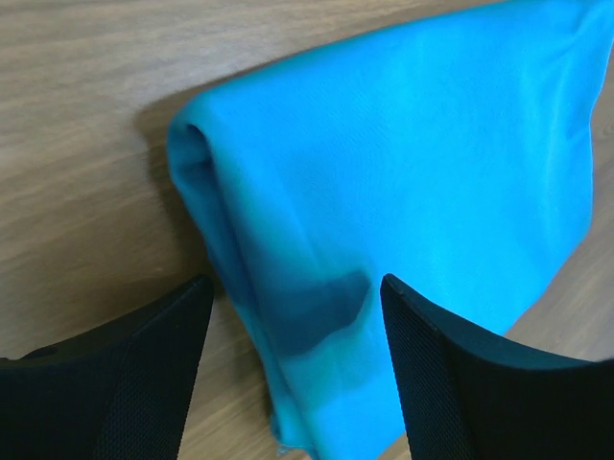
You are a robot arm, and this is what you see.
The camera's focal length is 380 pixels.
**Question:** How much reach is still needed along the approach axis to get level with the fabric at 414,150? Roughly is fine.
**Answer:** 5 centimetres from the fingertips.

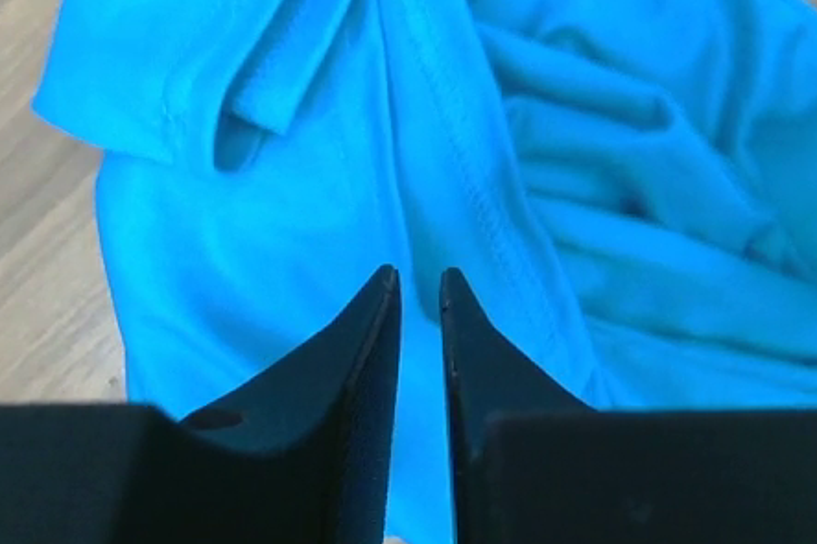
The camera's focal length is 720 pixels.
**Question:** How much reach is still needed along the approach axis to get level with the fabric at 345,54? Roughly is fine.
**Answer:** 7 centimetres from the fingertips.

